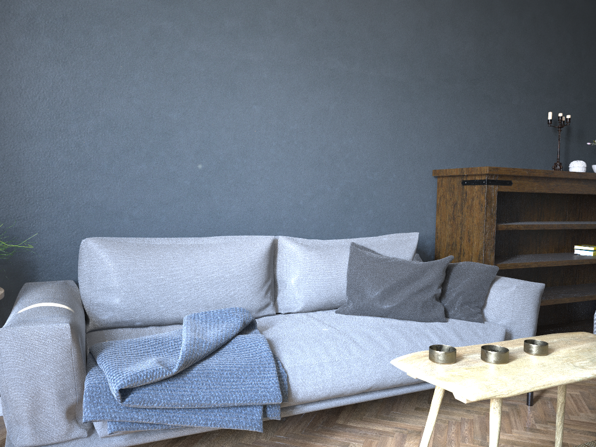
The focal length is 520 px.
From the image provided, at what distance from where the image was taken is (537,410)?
2.42 metres

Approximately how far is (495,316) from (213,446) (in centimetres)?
141

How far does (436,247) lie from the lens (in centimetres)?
327

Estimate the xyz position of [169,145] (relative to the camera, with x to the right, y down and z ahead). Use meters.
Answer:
(-0.63, -0.42, 2.52)

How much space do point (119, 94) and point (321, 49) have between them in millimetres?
1128

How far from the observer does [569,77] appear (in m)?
3.77

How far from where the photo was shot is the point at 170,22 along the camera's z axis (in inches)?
97.9

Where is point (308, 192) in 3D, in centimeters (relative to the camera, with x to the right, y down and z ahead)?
(6, -22, 288)

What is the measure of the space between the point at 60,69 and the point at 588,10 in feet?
12.0

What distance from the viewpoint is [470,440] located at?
2.11 m

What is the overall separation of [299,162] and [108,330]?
1.33 metres

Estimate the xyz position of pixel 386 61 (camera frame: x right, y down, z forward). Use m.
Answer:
(0.53, -1.01, 3.05)

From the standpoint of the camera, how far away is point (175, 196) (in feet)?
8.37

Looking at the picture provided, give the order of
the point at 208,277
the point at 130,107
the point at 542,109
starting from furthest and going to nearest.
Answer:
the point at 542,109, the point at 130,107, the point at 208,277

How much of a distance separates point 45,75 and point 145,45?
47 centimetres

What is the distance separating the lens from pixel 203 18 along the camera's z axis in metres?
2.56

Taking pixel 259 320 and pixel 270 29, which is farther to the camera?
pixel 270 29

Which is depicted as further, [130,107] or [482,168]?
[482,168]

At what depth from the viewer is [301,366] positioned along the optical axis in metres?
1.88

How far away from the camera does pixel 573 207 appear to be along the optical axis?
3.81 m

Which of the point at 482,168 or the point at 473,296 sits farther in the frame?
the point at 482,168

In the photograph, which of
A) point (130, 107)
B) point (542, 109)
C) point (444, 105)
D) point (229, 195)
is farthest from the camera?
point (542, 109)

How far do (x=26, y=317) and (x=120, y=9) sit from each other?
4.99 ft
